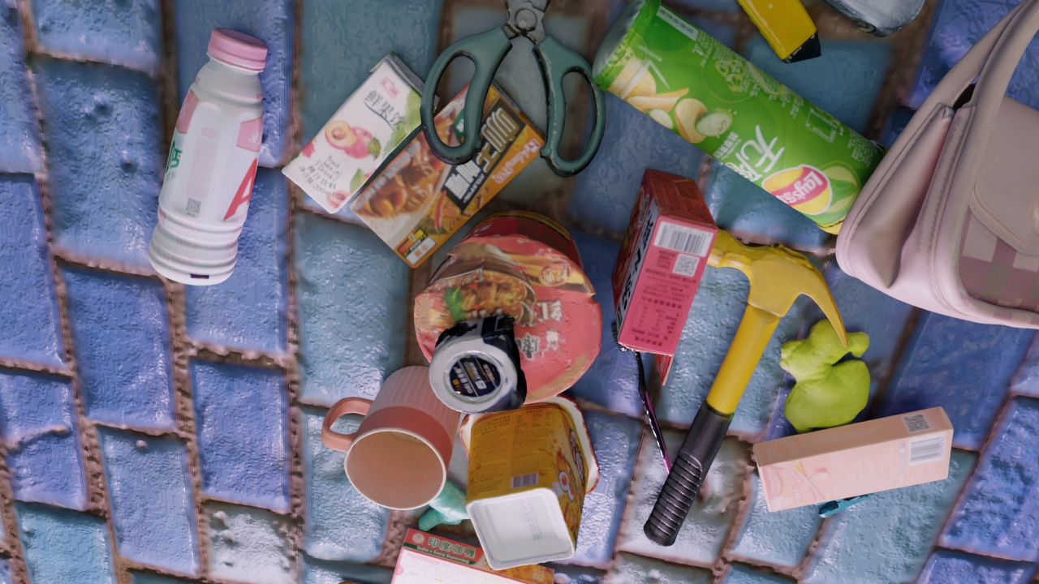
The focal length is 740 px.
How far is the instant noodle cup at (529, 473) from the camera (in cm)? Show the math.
Opposite edges: (529, 403), (529, 564)
Physical size across the line of sight ≈ 14.1 cm
Size in pixels = 564 - 403 = 161 px
Depth = focal length * physical size / size in pixels = 740 * 14.1 / 161 = 64.8 cm
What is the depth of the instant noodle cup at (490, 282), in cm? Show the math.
Opposite edges: (529, 211), (529, 402)
Physical size across the line of sight ≈ 15.0 cm
Size in pixels = 402 - 211 = 191 px
Depth = focal length * physical size / size in pixels = 740 * 15.0 / 191 = 58.1 cm
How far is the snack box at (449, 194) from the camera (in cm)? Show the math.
Opposite edges: (379, 237), (518, 107)
Physical size across the line of sight ≈ 15.1 cm
Size in pixels = sqrt((518 - 379)^2 + (237 - 107)^2) = 190 px
Depth = focal length * physical size / size in pixels = 740 * 15.1 / 190 = 58.8 cm
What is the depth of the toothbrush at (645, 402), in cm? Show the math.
Opposite edges: (613, 321), (671, 467)
Physical size across the line of sight ≈ 14.2 cm
Size in pixels = sqrt((671 - 613)^2 + (467 - 321)^2) = 157 px
Depth = focal length * physical size / size in pixels = 740 * 14.2 / 157 = 66.9 cm
